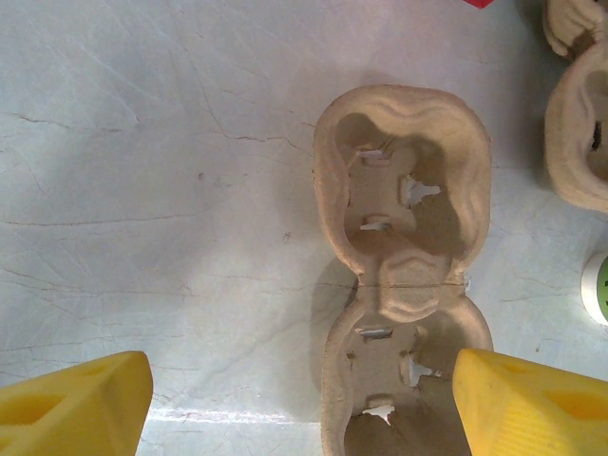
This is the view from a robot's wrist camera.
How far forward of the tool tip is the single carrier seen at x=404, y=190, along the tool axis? 0.161 meters
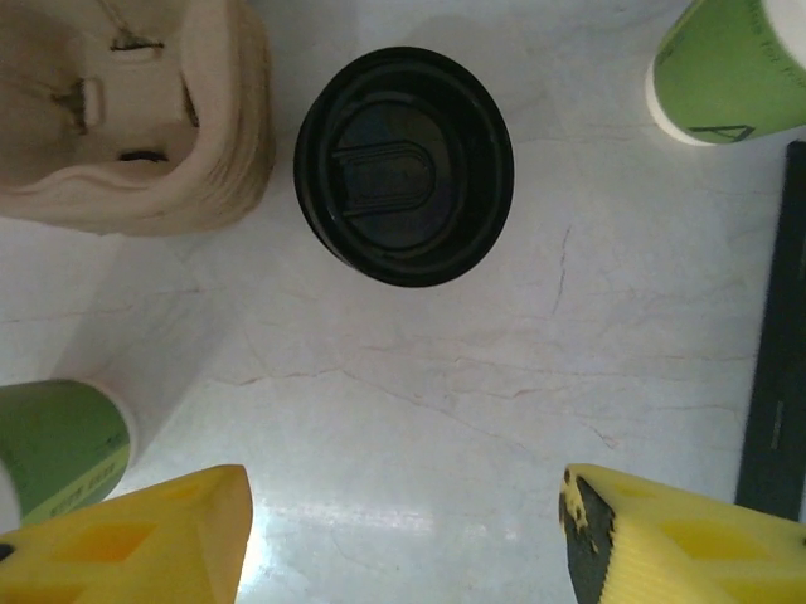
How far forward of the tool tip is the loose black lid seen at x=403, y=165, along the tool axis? 0.142 meters
